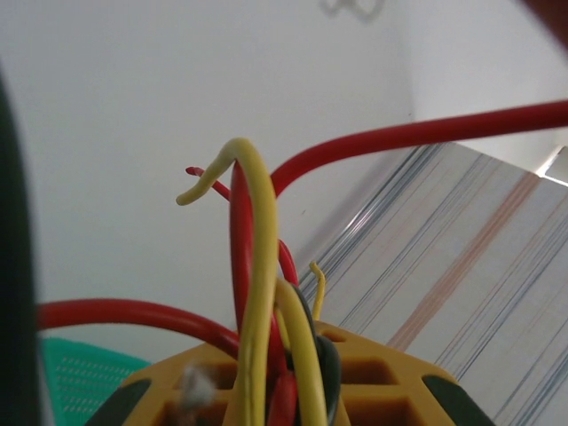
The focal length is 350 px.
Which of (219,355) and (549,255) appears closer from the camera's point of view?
(219,355)

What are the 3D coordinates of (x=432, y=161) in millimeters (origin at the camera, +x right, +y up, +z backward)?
(395, 129, -895)

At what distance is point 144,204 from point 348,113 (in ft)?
1.555

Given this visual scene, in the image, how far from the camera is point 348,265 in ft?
2.776

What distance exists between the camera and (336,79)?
0.699m

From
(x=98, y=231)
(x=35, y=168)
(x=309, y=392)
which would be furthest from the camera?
(x=98, y=231)

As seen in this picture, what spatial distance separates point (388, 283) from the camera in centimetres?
78.4

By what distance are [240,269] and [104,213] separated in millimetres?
513

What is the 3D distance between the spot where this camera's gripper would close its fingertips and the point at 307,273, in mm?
781

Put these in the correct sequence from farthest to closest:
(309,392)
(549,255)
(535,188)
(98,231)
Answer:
1. (535,188)
2. (549,255)
3. (98,231)
4. (309,392)

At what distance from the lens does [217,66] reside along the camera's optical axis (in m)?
0.529

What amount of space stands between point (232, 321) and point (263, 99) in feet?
1.780

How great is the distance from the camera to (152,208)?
1.851ft

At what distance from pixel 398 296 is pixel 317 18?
1.917 feet

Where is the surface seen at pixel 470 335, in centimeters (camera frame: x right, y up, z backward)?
(37.1, -24.2, -66.8)

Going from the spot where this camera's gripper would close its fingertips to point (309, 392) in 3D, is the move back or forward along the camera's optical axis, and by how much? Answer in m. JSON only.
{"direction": "back", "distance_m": 0.037}

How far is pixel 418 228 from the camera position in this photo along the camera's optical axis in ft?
2.687

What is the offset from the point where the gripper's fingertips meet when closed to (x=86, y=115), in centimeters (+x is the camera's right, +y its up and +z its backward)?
(-25.3, 15.8, -35.2)

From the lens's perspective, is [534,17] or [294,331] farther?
[534,17]

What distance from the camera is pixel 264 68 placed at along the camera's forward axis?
582 mm

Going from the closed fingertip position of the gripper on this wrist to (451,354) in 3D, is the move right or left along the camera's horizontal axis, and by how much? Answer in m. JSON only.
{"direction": "right", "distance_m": 0.331}

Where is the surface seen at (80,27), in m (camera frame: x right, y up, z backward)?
(-0.235, 0.216, -0.402)

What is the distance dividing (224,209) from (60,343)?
13.01 inches

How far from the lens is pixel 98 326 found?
1.982ft

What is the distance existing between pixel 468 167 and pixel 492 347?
421 millimetres

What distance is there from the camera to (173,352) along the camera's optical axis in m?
0.768

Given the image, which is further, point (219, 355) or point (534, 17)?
point (534, 17)
